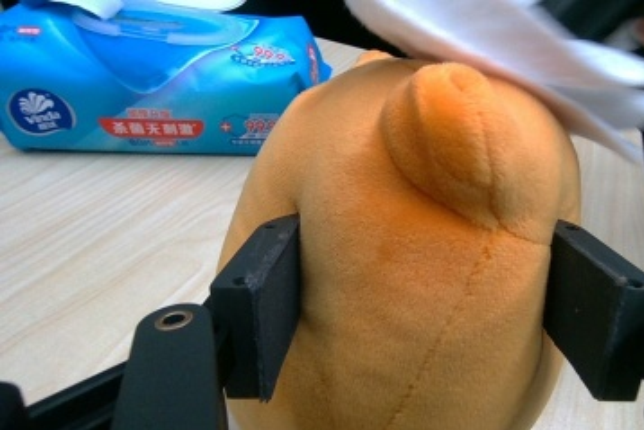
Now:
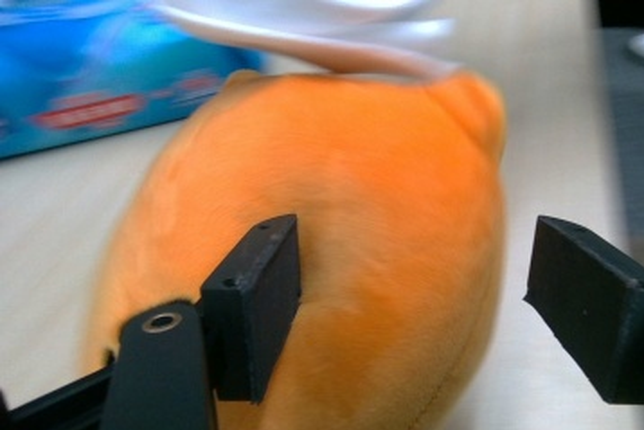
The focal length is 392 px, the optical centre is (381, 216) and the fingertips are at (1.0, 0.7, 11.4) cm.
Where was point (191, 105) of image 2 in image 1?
[246, 144]
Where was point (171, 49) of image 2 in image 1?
[249, 89]
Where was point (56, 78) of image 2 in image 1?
[131, 88]
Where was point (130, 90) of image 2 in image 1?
[195, 117]
